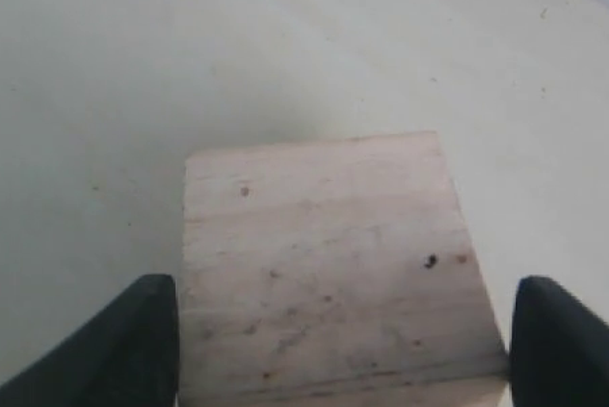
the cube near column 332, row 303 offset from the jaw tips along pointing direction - 0.6 cm
